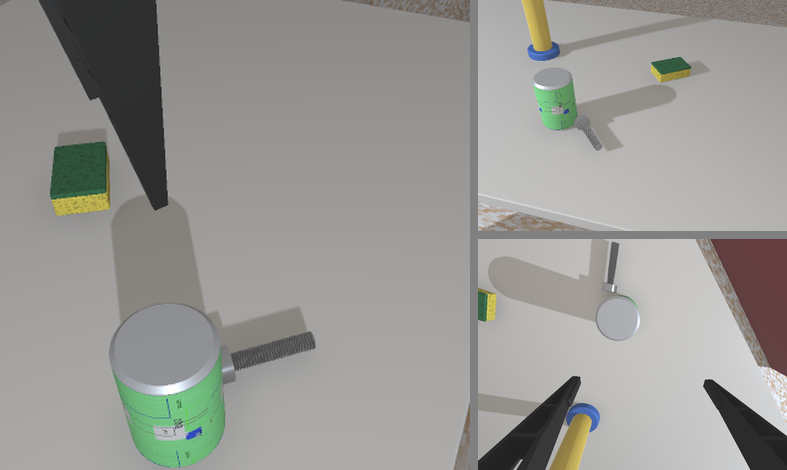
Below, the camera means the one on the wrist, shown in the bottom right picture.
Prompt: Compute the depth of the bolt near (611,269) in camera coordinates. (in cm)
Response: Its depth is about 32.6 centimeters.

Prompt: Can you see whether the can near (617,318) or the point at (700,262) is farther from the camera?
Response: The point at (700,262) is further.

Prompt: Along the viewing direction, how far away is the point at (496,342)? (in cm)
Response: It's roughly 39.9 centimeters from the lens.

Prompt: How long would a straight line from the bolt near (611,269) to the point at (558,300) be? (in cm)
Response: About 13.8 centimeters, straight-line.

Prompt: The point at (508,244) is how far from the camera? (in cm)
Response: Close to 33.0 centimeters.

